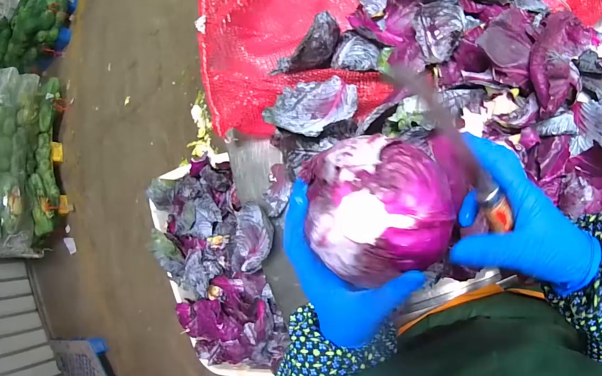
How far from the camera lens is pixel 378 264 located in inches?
8.27

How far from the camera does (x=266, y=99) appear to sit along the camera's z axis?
488 mm

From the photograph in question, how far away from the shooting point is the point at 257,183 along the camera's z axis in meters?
0.583

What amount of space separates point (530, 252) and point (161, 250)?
2.702ft

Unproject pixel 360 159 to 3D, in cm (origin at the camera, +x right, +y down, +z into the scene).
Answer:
(3.8, -1.8, 20.8)

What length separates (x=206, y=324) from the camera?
2.742 feet

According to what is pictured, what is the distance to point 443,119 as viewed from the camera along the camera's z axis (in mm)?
376

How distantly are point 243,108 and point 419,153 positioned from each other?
0.345 metres

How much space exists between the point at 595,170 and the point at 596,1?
281mm

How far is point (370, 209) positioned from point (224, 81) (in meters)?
0.364

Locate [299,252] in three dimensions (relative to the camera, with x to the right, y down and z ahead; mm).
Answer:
(-2, 49, 249)

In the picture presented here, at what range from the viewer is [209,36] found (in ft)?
1.627

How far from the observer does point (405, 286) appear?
0.214 metres

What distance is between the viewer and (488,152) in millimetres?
204

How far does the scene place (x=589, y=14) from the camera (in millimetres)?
312

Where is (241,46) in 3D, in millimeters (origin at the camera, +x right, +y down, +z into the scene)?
(-121, -256, 568)

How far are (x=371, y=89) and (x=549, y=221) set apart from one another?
0.343 meters

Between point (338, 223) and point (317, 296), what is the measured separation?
82 mm
